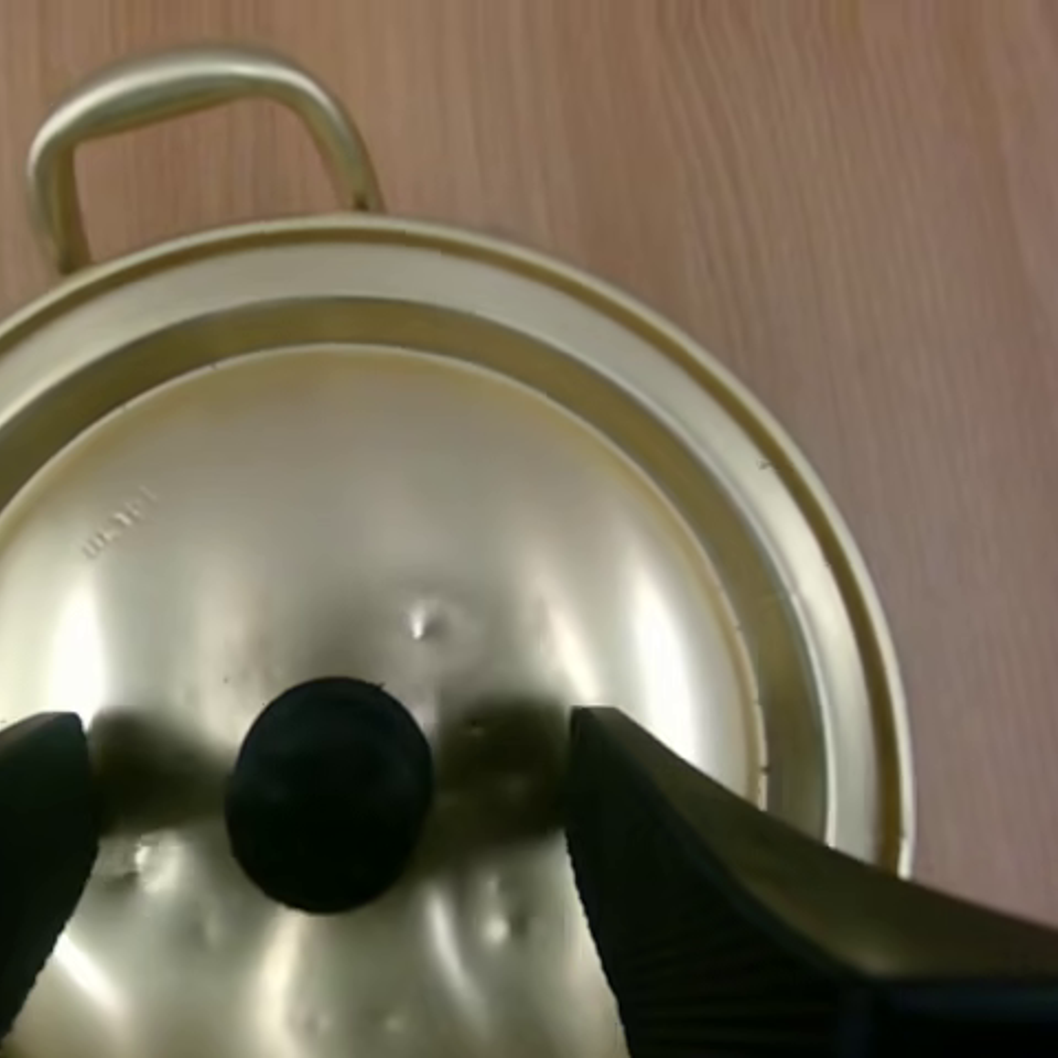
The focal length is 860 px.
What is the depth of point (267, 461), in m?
0.136
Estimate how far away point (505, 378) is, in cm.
14.0
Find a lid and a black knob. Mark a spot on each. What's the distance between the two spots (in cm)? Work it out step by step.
Lid: at (389, 452), depth ≈ 13.6 cm
Black knob: at (333, 772), depth ≈ 11.6 cm
Offset in the image plane ≈ 4.6 cm
Depth offset = 13.6 - 11.6 = 2.0 cm
Total distance = sqrt(offset in the image plane^2 + depth offset^2) = sqrt(4.6^2 + 2.0^2) = 5.0 cm
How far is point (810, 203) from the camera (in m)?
0.221
